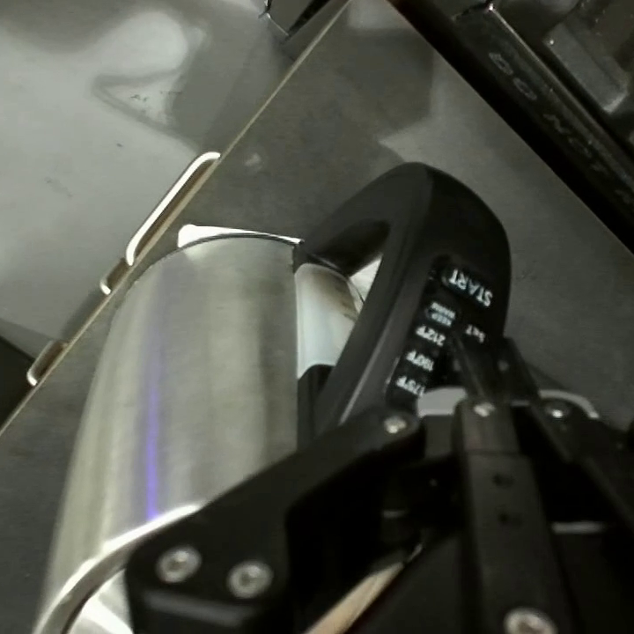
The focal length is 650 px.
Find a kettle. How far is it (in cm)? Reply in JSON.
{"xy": [277, 333], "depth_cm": 24.0}
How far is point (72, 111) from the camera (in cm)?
112.3
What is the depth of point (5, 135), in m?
1.115
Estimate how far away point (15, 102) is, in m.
1.102
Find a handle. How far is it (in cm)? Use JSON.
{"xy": [415, 218], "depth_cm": 19.8}
